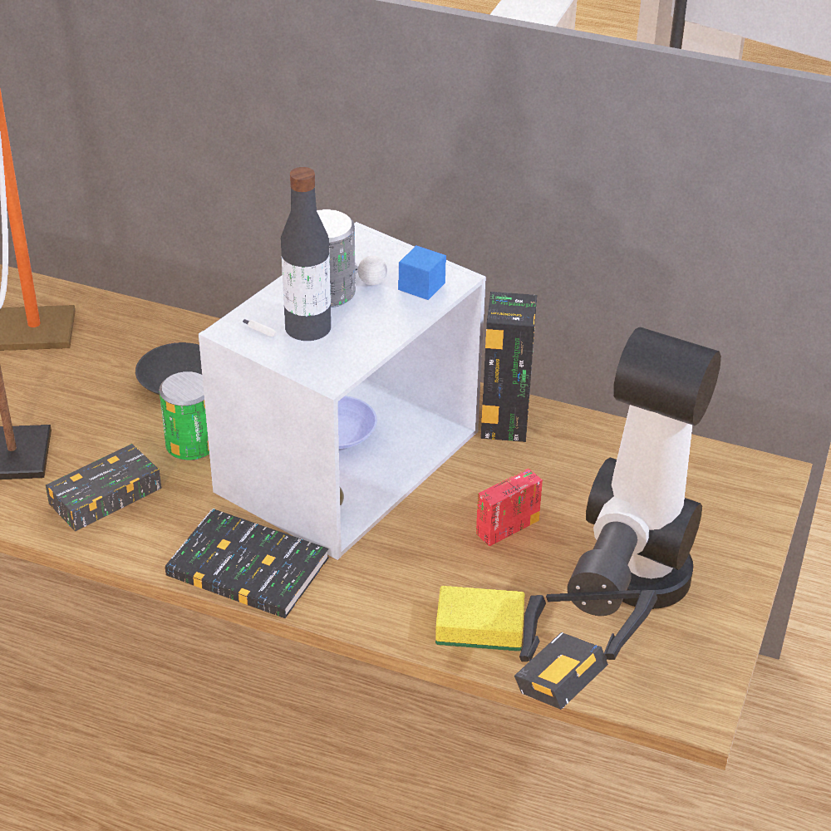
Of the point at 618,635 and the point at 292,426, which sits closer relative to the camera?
the point at 618,635

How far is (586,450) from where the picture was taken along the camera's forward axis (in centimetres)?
232.2

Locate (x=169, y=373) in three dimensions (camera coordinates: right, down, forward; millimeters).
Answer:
(-374, -64, 2442)

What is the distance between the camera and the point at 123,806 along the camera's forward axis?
2.721 m

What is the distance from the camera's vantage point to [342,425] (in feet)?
7.677

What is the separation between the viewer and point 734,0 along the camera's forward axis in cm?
348.1

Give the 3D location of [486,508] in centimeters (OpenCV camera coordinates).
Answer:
(9.5, 12.3, 213.4)

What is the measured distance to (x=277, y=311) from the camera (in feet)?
6.917

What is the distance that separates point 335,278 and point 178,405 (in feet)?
1.027

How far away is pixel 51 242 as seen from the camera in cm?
302.0

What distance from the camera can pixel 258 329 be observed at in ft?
6.784

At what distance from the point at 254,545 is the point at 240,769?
30.91 inches

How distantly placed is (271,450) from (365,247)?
0.327 m

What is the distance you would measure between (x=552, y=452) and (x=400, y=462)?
22.2 cm

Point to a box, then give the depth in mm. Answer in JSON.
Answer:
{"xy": [103, 487], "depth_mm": 2195}

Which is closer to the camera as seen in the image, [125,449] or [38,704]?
[125,449]

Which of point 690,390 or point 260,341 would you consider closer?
point 690,390

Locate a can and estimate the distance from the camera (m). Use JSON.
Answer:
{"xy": [184, 415], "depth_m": 2.236}

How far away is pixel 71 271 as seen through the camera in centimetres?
304.8
